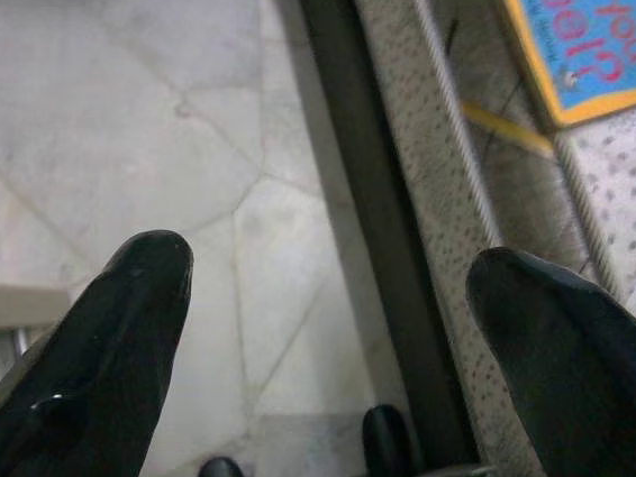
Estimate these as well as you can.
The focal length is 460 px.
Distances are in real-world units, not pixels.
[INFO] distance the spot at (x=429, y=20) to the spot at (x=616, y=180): 207 millimeters
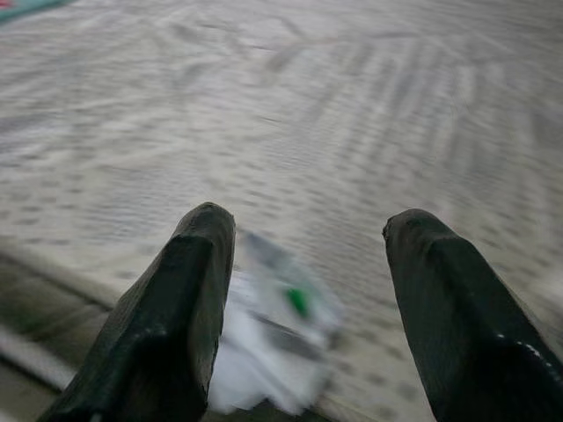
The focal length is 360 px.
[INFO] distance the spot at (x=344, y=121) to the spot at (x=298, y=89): 77 millimeters
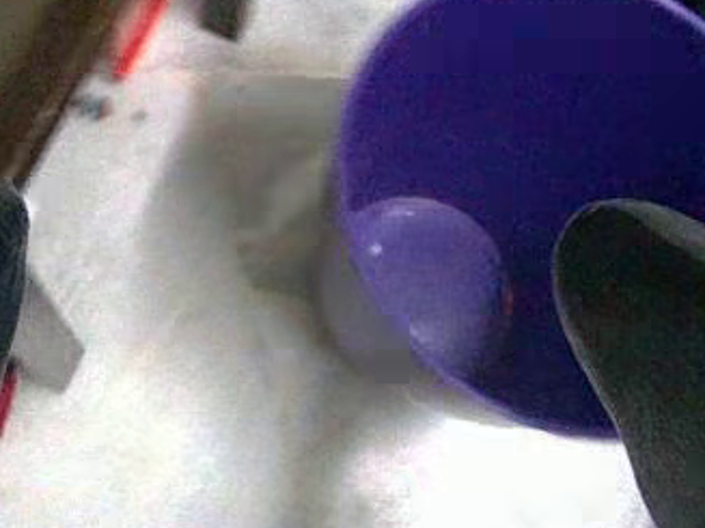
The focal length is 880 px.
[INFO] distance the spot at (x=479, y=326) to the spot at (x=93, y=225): 345 millimeters
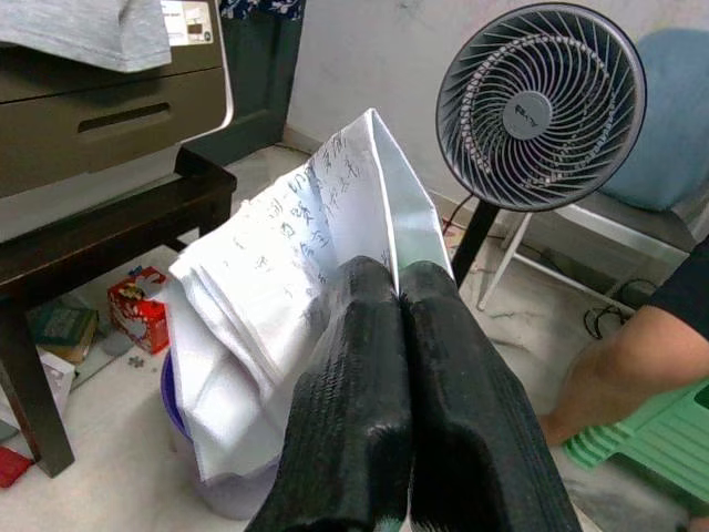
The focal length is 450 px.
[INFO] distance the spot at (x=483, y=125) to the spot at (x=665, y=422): 717 millimeters
